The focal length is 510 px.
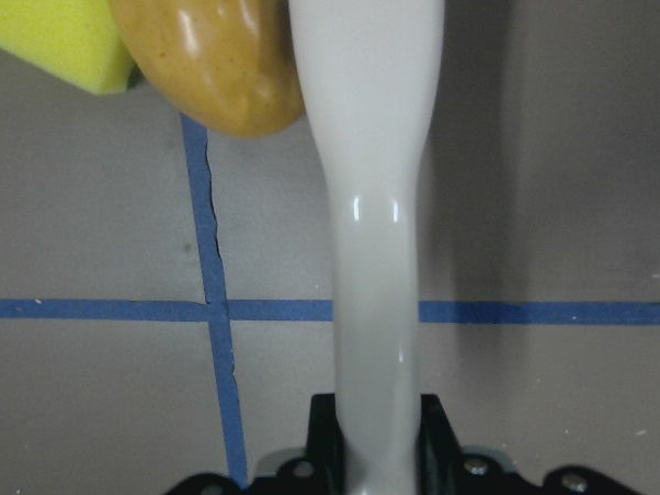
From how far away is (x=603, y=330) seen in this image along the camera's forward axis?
0.200 m

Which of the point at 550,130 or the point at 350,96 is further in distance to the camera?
the point at 550,130

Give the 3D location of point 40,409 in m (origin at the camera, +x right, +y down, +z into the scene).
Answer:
(-0.146, 0.082, 0.257)

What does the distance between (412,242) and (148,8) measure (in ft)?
0.323

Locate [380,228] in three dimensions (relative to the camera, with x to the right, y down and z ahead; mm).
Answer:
(13, -5, 127)

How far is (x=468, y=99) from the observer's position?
181mm

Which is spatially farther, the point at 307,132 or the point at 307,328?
the point at 307,328

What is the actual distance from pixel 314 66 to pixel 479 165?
0.087 meters

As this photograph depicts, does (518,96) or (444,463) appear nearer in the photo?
(444,463)

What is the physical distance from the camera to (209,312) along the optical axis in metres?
0.224

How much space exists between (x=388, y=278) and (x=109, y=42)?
120 mm

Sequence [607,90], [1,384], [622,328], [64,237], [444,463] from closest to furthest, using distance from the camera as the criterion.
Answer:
[444,463] < [607,90] < [622,328] < [64,237] < [1,384]

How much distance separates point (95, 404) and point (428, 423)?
182 millimetres

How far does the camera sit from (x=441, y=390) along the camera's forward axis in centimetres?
22.0

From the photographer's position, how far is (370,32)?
0.394 ft

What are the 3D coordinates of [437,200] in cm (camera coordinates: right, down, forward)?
(4.1, -1.8, 19.4)

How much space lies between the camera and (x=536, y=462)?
0.734ft

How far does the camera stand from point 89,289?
0.756ft

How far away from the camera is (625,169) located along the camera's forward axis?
18.0 centimetres

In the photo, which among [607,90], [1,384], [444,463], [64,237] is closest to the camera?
[444,463]

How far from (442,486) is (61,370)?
0.658 feet

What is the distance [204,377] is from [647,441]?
0.194m

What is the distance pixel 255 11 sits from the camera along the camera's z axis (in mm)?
138
